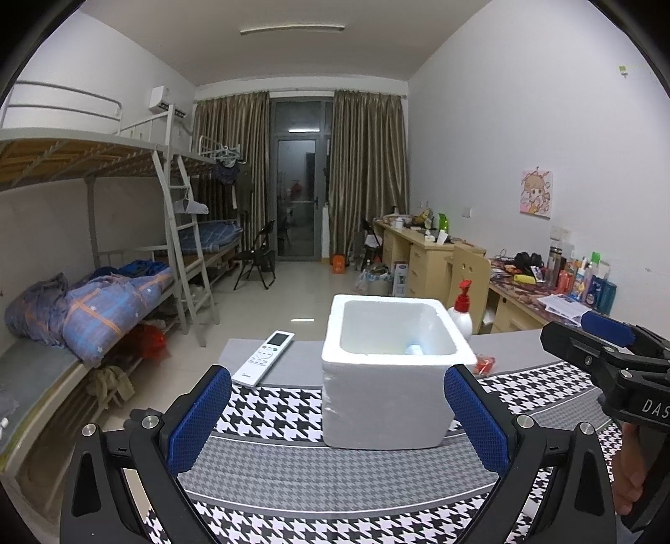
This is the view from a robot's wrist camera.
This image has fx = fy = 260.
- the white remote control at (x=266, y=357) camera distance: 0.5 m
- the houndstooth-patterned cloth at (x=268, y=422) camera range: 0.4 m
- depth at the surface at (x=345, y=75): 2.9 m
- the surface at (x=328, y=145) depth estimate: 3.5 m
- the surface at (x=302, y=110) distance from viewpoint: 3.3 m
- the surface at (x=472, y=164) distance from viewpoint: 1.9 m
- straight-line distance the surface at (x=345, y=75) to the white remote control at (x=266, y=357): 4.2 m
- nearest to cam (the surface at (x=405, y=234)|the surface at (x=310, y=294)): The surface at (x=405, y=234)
